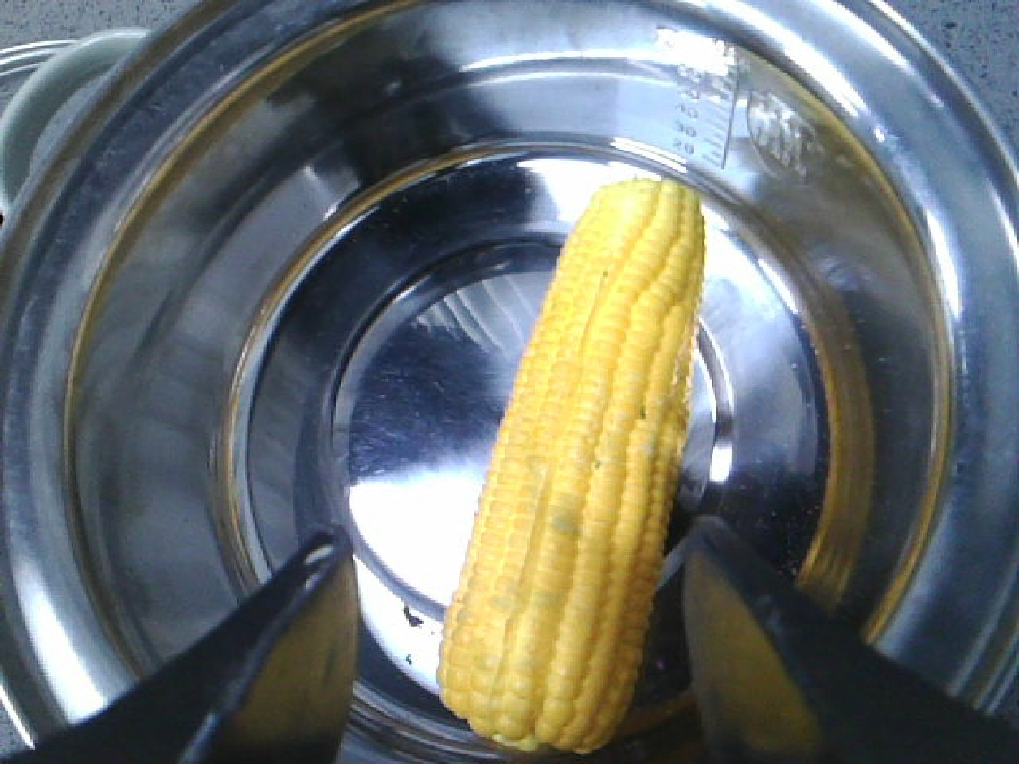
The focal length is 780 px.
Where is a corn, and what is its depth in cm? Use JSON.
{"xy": [550, 611], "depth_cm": 18.1}
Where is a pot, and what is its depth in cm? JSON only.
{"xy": [277, 263], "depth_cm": 25.1}
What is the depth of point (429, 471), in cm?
25.3
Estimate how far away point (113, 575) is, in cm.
18.6
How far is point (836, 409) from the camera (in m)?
0.211
